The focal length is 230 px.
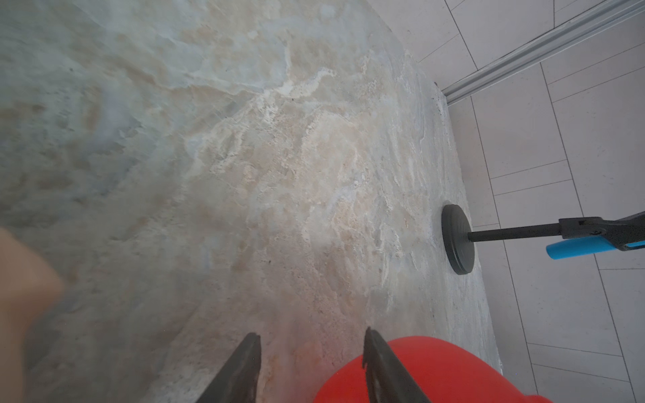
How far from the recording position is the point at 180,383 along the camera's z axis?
0.093 metres

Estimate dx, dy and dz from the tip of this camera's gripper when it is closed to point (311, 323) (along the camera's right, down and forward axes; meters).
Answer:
(-0.002, 0.018, 0.049)

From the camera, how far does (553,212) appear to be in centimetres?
44.7

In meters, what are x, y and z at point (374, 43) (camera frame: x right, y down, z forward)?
(0.081, -0.209, 0.302)

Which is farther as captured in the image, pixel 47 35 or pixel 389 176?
pixel 389 176

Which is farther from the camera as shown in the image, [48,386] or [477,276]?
[477,276]

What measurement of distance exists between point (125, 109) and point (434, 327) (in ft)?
1.071

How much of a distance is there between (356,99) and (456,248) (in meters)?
0.259

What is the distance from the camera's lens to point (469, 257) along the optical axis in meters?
0.375

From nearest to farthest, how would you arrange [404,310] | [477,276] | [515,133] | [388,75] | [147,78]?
1. [147,78]
2. [404,310]
3. [388,75]
4. [477,276]
5. [515,133]

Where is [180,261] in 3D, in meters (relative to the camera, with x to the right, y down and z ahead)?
(-0.060, 0.022, 0.102)

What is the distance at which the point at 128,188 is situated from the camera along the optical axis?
0.311 feet

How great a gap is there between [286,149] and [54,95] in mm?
107

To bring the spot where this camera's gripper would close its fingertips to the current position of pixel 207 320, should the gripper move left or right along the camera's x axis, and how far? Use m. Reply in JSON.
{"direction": "left", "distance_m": 0.049}

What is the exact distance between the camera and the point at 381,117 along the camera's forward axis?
0.272 meters

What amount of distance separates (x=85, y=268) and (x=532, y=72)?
73.1 centimetres

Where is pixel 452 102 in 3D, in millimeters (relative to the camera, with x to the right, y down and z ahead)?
(343, -251, 560)

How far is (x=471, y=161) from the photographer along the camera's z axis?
53.6 centimetres

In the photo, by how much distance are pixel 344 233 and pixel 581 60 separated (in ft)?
2.024

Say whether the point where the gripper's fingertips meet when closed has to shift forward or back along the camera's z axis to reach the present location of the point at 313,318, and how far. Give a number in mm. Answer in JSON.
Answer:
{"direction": "forward", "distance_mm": 51}

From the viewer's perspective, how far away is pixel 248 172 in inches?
5.31

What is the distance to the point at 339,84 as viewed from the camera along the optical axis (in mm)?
221

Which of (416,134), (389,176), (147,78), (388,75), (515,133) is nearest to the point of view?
(147,78)

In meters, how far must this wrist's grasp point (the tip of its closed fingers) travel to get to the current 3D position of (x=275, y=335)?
0.040

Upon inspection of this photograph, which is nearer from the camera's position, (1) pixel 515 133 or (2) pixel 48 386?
(2) pixel 48 386

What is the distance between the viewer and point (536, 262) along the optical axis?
0.459m
